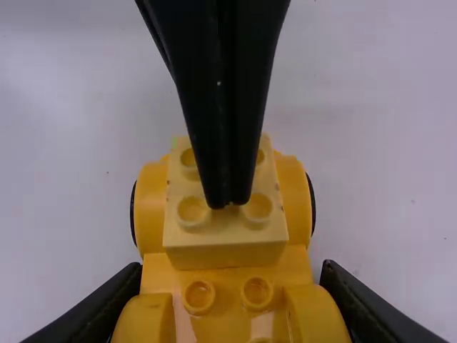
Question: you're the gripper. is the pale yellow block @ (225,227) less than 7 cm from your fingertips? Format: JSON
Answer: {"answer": true}

